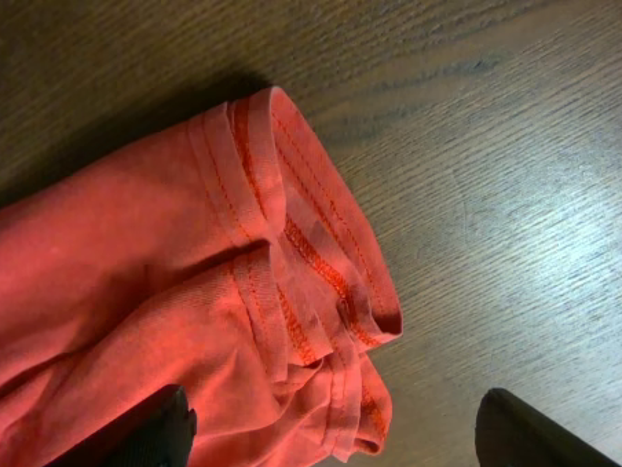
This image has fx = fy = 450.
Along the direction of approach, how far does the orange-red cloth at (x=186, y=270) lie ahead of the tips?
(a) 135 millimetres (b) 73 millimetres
b
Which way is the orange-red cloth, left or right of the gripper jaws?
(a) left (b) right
a
